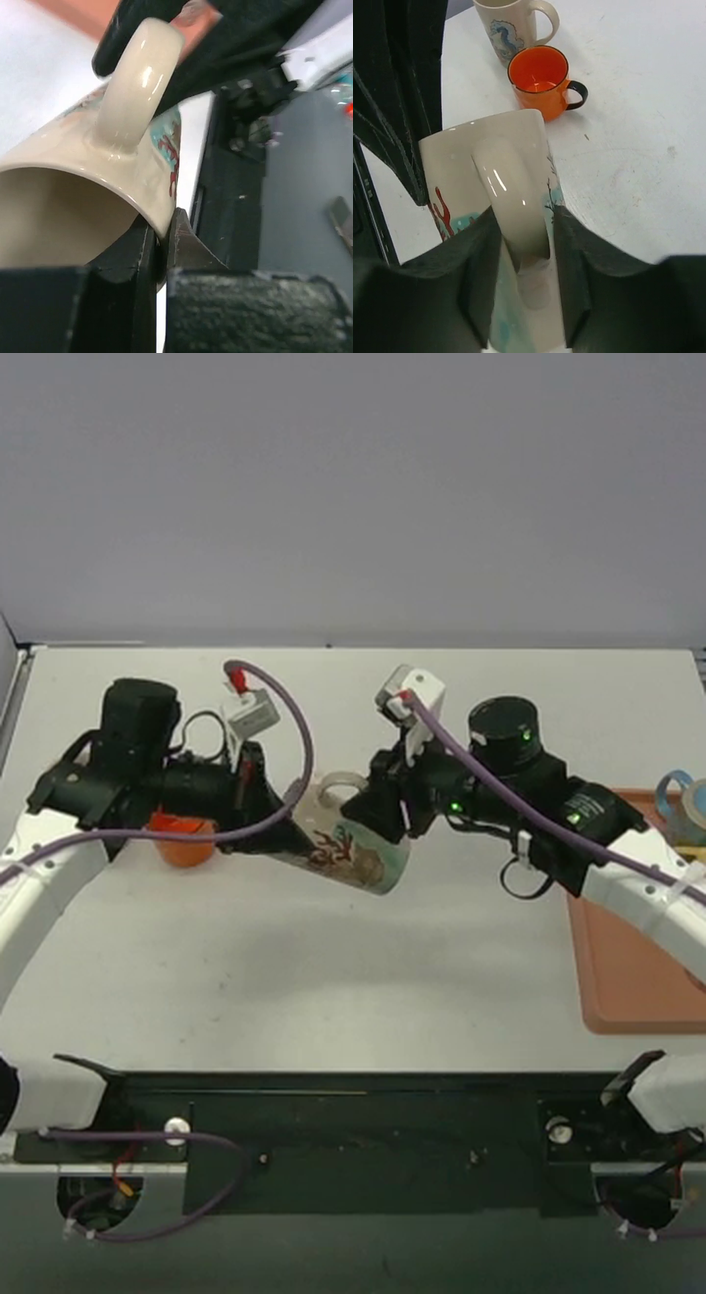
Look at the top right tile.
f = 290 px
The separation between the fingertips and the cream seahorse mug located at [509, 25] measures 14.5 in.
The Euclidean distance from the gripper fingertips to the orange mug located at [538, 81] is 15.3 in.
